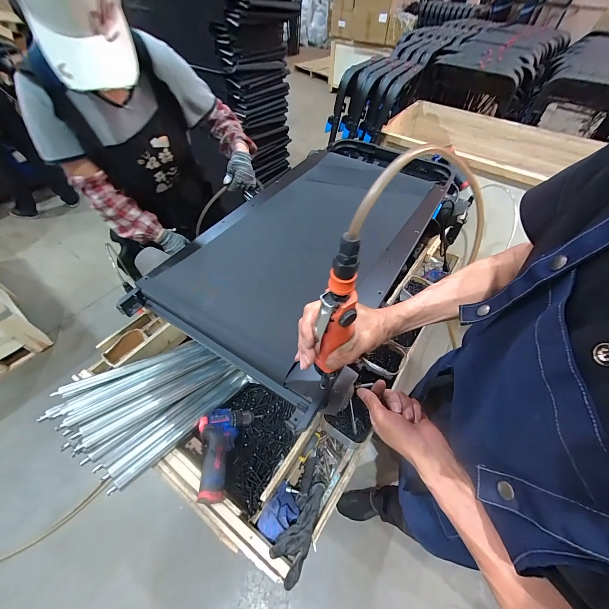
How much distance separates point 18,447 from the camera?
122.2cm

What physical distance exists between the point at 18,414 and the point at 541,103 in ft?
10.134

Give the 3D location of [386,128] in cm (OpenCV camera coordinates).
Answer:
(44.6, -95.5, 150.0)

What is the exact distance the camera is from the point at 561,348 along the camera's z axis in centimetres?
20.9

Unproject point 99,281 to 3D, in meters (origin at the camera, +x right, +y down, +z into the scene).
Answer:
(-1.403, -0.159, 1.887)

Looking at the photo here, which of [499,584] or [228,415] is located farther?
[228,415]

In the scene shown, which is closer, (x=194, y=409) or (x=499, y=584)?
(x=499, y=584)

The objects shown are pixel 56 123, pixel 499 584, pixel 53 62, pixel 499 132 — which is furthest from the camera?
pixel 499 132

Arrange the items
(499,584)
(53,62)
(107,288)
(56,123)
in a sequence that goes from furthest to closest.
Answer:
(107,288) → (56,123) → (53,62) → (499,584)

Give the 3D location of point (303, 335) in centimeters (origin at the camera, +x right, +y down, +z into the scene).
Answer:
(-0.1, 3.8, 33.4)

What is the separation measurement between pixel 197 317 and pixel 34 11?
609 millimetres

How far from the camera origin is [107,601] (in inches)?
37.50

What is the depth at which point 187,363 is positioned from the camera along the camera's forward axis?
31.46 inches

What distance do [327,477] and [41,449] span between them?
1.357 metres

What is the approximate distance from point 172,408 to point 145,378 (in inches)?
4.46

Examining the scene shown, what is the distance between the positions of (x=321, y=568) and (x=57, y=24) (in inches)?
64.47

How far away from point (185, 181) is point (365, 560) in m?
1.494

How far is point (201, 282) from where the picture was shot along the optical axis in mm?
658

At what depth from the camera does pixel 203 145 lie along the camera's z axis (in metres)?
1.061

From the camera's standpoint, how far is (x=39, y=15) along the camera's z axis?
1.617ft

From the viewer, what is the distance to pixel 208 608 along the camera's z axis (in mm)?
971

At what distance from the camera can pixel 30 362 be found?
149.4 cm

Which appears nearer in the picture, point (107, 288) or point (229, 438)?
point (229, 438)
